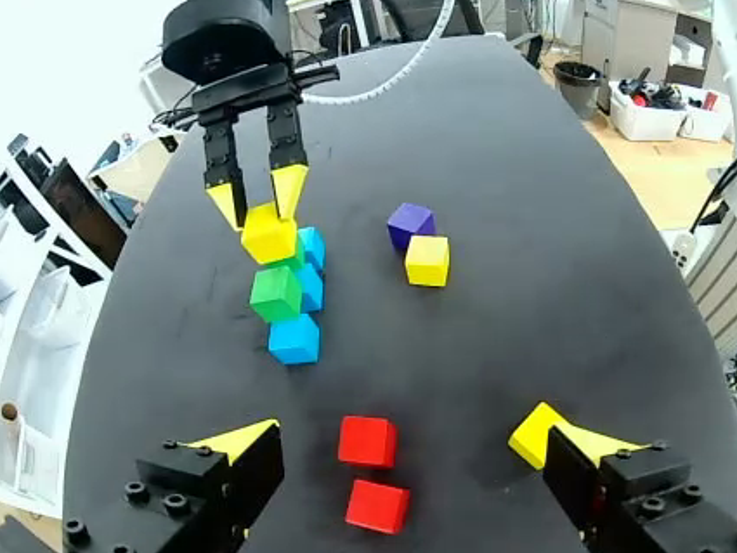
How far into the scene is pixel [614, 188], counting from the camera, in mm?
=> 321 mm
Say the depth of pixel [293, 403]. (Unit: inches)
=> 10.8 in
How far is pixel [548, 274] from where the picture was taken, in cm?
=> 28.4 cm
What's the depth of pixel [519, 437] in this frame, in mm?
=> 191 mm
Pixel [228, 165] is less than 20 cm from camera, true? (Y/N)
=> N
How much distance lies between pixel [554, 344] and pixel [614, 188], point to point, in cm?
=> 20.8 cm
